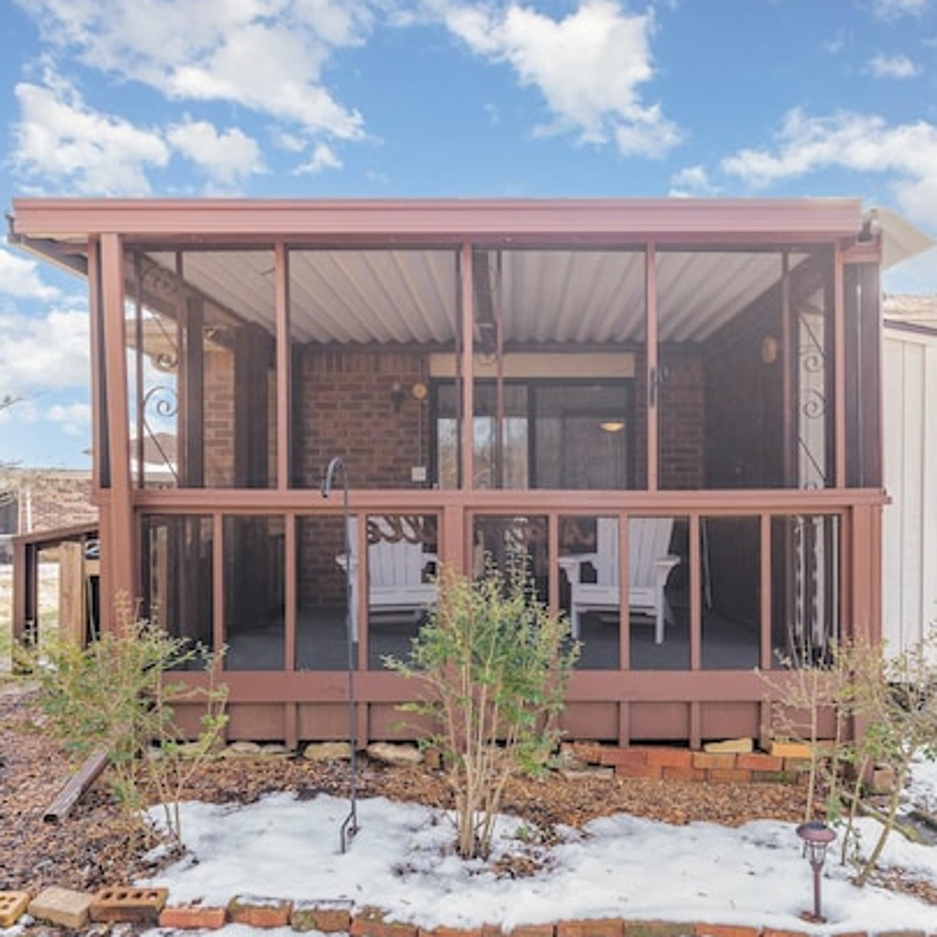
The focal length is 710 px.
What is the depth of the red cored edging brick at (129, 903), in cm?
241.8
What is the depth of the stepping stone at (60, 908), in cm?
241.6
